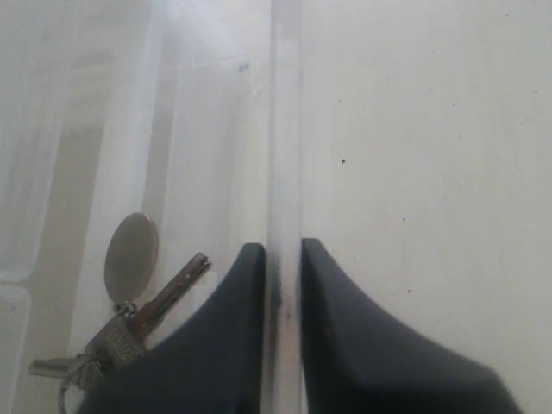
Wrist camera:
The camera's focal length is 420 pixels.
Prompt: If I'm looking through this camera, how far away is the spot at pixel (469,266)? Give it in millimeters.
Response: Looks like 207 millimeters.

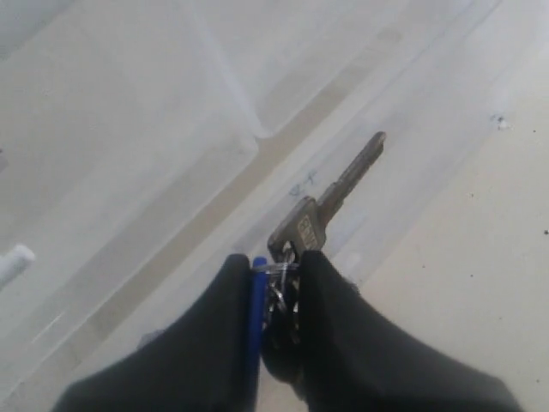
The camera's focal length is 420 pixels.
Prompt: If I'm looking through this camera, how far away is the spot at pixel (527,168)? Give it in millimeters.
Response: Looks like 277 millimeters.

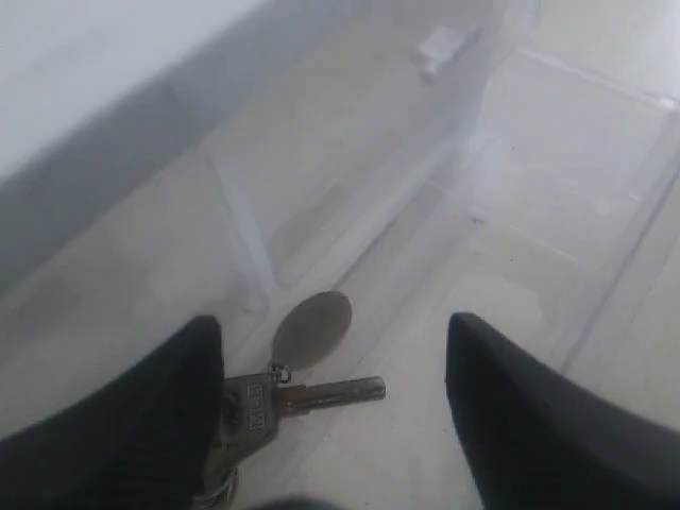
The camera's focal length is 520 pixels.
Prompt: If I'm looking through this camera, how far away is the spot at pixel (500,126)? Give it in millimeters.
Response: Looks like 394 millimeters.

